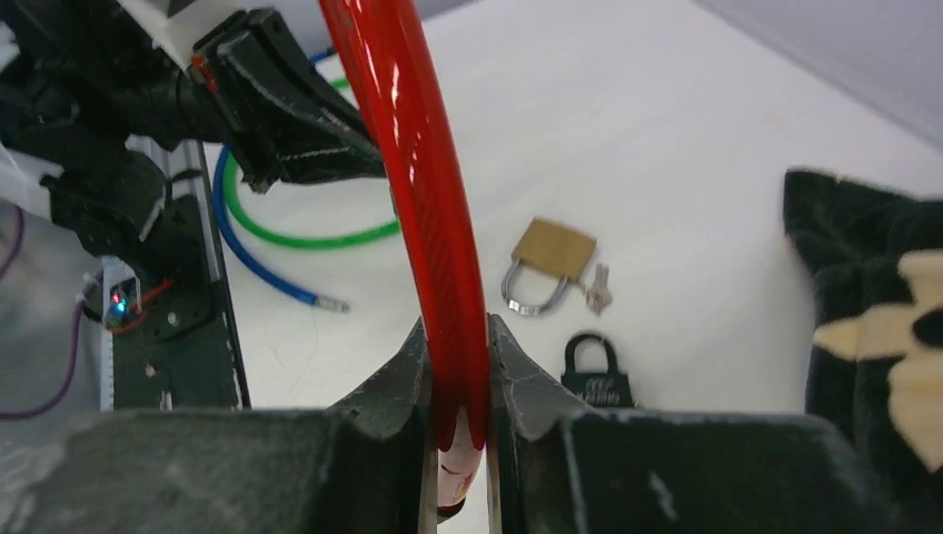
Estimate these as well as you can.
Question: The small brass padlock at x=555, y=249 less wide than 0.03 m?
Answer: no

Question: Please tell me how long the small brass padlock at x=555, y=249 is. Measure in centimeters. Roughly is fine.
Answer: approx. 10 cm

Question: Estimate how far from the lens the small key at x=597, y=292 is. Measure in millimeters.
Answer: approx. 435 mm

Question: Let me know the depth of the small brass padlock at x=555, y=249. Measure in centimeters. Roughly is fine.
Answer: approx. 45 cm

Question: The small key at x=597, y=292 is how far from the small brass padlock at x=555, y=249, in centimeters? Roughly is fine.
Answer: approx. 6 cm

